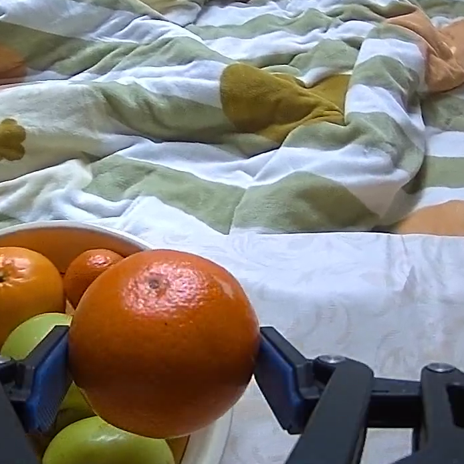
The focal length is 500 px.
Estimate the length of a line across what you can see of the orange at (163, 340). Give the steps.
Actual size ≈ 4.9 cm
Edge pixels: (140, 434), (185, 253)
Apparent size = sqrt((185 - 140)^2 + (434 - 253)^2) = 187 px
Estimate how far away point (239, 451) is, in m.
0.211
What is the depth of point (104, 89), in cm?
65.1
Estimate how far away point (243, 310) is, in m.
0.124
